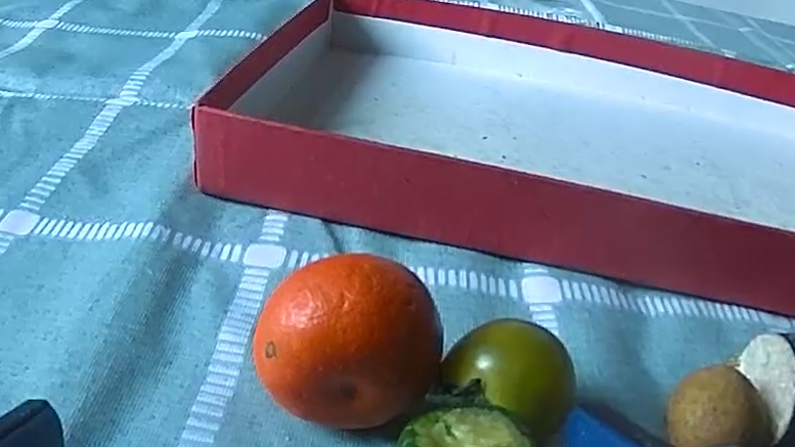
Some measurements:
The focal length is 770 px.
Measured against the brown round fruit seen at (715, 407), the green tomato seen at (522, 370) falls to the left in the image.
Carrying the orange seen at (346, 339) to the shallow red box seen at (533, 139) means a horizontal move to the right in the frame.
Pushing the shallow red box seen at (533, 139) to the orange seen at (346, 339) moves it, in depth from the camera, closer
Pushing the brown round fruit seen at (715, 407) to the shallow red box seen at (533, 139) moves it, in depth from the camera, farther
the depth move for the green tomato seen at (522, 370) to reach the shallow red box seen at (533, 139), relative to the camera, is farther
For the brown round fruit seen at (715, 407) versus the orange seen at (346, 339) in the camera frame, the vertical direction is down.
